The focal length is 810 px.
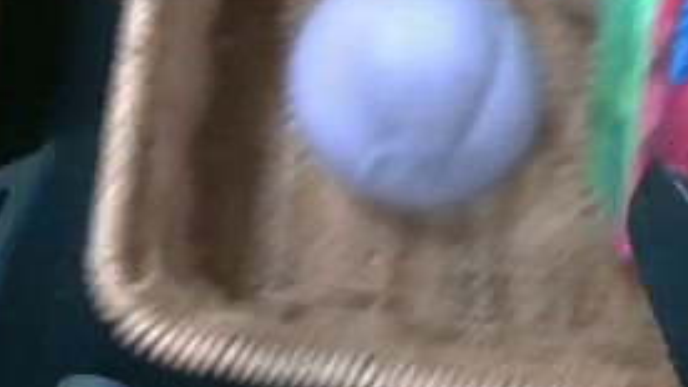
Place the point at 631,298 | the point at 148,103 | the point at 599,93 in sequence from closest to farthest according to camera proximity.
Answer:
the point at 148,103 < the point at 599,93 < the point at 631,298

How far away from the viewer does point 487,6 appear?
0.211m

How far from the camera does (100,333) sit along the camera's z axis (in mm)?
257

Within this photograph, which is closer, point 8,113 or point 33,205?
point 33,205

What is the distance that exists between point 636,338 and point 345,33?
0.131 m

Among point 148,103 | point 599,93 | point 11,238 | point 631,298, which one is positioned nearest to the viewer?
point 11,238

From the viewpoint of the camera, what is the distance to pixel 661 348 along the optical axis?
251mm

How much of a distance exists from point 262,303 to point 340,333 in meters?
0.026

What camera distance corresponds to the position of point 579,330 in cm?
25.2

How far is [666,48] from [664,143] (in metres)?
0.025

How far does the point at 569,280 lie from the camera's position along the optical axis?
0.253m

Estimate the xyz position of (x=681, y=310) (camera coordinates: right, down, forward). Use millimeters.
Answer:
(47, 16, 115)

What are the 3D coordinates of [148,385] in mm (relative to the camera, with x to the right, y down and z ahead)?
(-63, 62, 255)

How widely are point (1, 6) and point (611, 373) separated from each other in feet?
0.733

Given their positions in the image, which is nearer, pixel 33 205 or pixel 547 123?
pixel 33 205

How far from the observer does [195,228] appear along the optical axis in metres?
0.249

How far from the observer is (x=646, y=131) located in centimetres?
20.7

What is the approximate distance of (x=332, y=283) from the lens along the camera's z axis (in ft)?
0.832

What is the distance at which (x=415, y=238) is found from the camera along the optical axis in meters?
0.255

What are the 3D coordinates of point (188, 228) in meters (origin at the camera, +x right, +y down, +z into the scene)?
(-0.048, 0.011, 0.245)

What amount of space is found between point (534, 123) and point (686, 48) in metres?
0.041

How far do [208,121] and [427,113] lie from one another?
8.4cm
